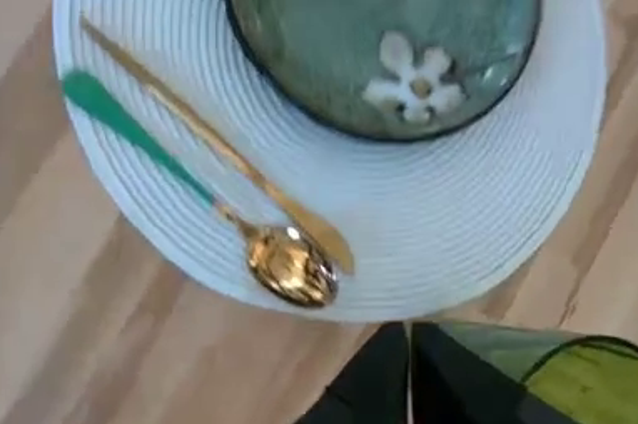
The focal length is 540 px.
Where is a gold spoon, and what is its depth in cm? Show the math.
Pixel: (289, 266)
Edges: (74, 70), (329, 302)
Span in pixels = sqrt((329 - 74)^2 + (302 - 70)^2) = 345 px
Real span: about 20.3 cm
Depth = focal length * real span / span in pixels = 540 * 20.3 / 345 = 31.8 cm
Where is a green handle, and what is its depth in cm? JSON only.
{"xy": [86, 92], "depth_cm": 31.6}
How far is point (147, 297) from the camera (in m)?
0.332
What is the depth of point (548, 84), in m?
0.392
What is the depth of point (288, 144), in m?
0.347
